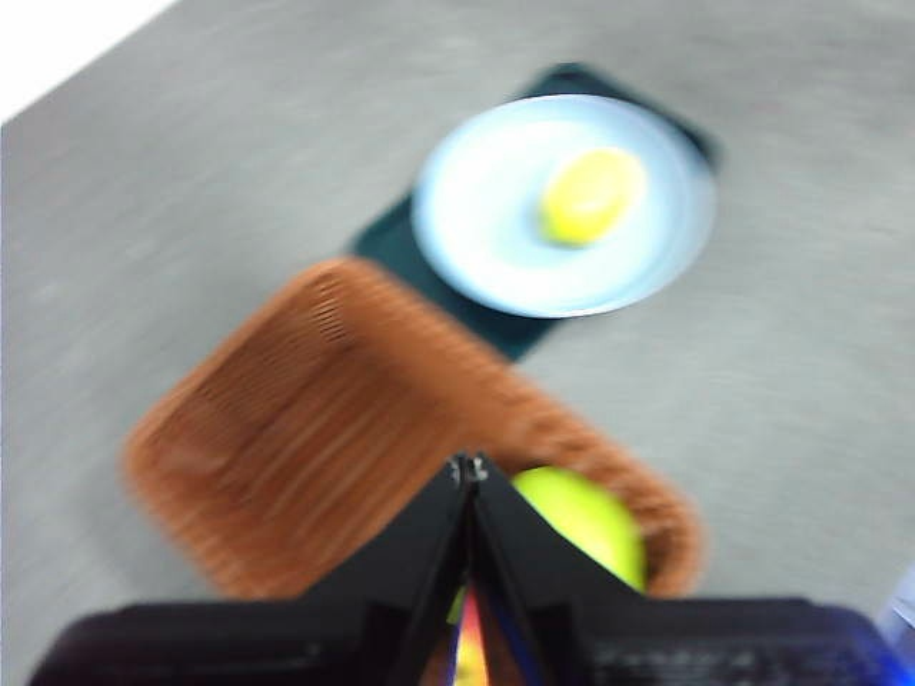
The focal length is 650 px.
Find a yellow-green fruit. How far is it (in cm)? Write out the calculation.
Pixel: (586, 199)
Opposite edges: (550, 239), (627, 153)
Span in the image = sqrt((627 - 550)**2 + (239 - 153)**2) = 115 px
True span ~ 8.0 cm
Depth = focal length * true span / span in the image = 650 * 8.0 / 115 = 45.2 cm
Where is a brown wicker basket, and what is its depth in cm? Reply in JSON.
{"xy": [288, 449], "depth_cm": 43.3}
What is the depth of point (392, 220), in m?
0.516
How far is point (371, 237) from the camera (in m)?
0.510
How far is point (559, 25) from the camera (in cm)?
59.3
